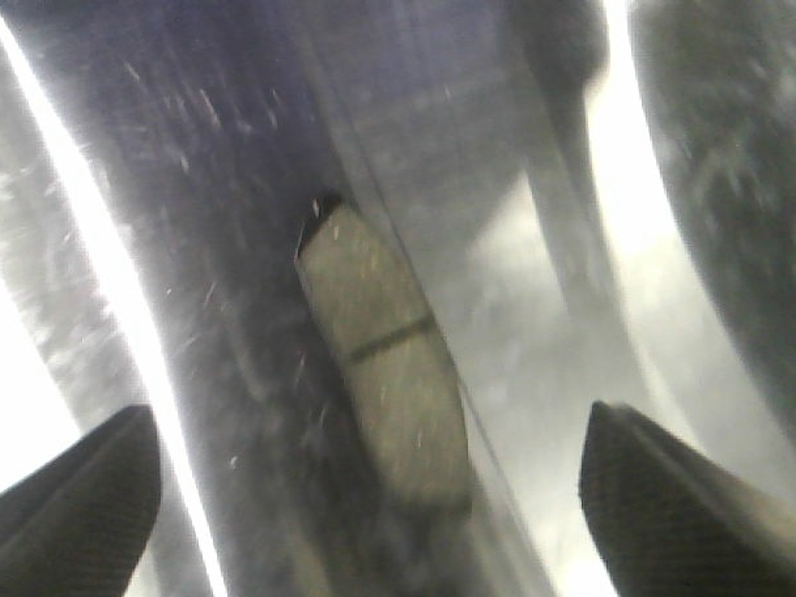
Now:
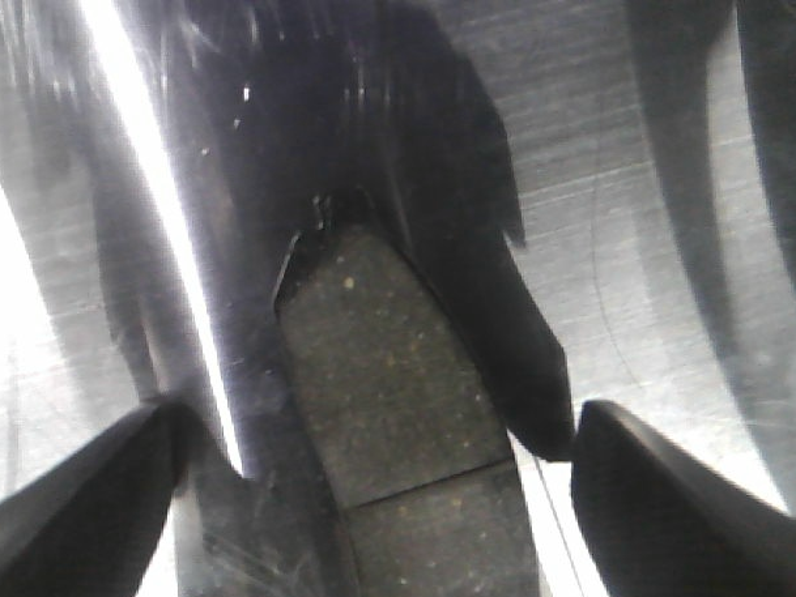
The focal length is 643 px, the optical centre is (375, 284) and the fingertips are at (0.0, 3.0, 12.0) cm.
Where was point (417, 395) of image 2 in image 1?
[378, 287]
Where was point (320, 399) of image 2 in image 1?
[327, 297]
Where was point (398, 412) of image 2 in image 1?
[369, 298]
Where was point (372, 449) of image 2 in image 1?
[358, 321]
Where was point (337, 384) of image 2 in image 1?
[335, 288]
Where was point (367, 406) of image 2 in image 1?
[353, 297]
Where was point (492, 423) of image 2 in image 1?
[420, 298]
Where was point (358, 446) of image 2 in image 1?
[350, 319]
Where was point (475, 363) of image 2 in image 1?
[407, 268]
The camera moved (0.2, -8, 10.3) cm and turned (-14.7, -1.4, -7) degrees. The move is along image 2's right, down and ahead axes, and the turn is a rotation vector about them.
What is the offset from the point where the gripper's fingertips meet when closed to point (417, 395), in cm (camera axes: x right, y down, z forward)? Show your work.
In image 1: (378, 287)
Lens distortion: small
With the camera's turn undone = (378, 287) rotated by (14.7, 1.4, 7) degrees = (404, 120)
Parallax in y = 120 - 395 = -275 px
Pixels from centre = 120 - 284 = -164 px
Depth = (focal length · move down - pixels from centre · move ahead) / parallax = (643 · (-8) - (-164) · 10.3) / (-275) = (-5144 - (-1689.2)) / (-275) = -3454.8 / (-275) = 12.6 cm
Right of the camera = (x - centre x) · depth / focal length = (417 - 375) · 12.6 / 643 = 0.8 cm
Down from the camera = (y - centre y) · depth / focal length = (395 - 284) · 12.6 / 643 = 2.2 cm
From the fingertips = (right, down, depth) - fingertips = (0.8, 2.2, 12.6) - (0.0, 3.0, 12.0) = (0.8, -0.8, 0.6) cm
Between the fingers? maybe
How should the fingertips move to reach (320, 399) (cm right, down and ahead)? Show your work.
In image 1: (327, 297)
Lens distortion: small
With the camera's turn undone = (327, 297) rotated by (14.7, 1.4, 7) degrees = (351, 124)
Parallax in y = 124 - 399 = -275 px
Pixels from centre = 124 - 284 = -160 px
Depth = (focal length · move down - pixels from centre · move ahead) / parallax = (643 · (-8) - (-160) · 10.3) / (-275) = (-5144 - (-1648)) / (-275) = -3496 / (-275) = 12.7 cm
Right of the camera = (x - centre x) · depth / focal length = (320 - 375) · 12.7 / 643 = -1.1 cm
Down from the camera = (y - centre y) · depth / focal length = (399 - 284) · 12.7 / 643 = 2.3 cm
From the fingertips = (right, down, depth) - fingertips = (-1.1, 2.3, 12.7) - (0.0, 3.0, 12.0) = (-1.1, -0.7, 0.7) cm
Between the fingers? maybe
